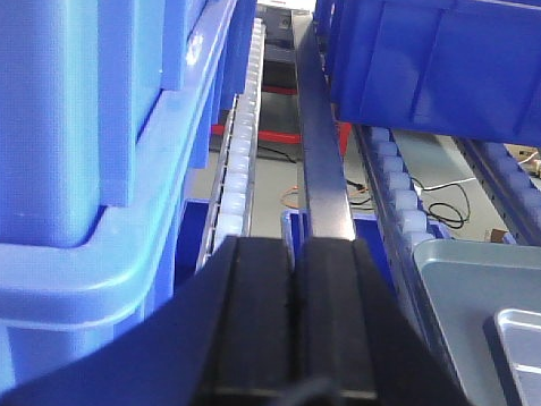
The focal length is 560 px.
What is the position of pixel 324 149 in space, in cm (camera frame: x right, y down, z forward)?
(6.6, -6.5, 67.7)

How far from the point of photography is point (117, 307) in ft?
0.54

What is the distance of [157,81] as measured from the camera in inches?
10.21

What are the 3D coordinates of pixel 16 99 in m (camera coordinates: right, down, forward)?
(-0.068, -0.028, 0.151)

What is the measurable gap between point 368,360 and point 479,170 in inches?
27.69

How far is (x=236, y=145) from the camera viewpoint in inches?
22.29

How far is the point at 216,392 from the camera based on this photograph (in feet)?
0.25

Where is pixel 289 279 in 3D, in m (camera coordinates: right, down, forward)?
(0.004, 0.014, 0.104)

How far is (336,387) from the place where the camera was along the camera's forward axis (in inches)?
2.95

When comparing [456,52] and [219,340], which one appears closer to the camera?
[219,340]

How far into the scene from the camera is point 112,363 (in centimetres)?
7.3

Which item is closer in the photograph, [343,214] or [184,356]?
[184,356]

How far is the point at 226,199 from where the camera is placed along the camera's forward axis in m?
0.49

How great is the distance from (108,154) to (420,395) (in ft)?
0.47

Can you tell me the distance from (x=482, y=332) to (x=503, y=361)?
28 mm

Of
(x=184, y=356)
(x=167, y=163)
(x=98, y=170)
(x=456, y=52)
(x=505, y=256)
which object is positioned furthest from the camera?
(x=456, y=52)

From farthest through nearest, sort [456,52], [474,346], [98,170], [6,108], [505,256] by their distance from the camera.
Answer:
[456,52]
[505,256]
[474,346]
[98,170]
[6,108]

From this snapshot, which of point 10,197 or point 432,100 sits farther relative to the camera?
point 432,100

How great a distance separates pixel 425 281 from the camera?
470mm

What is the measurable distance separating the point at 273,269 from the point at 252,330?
2.0 centimetres

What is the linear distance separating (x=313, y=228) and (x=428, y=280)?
12.1 centimetres

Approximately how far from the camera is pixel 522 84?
0.63 meters
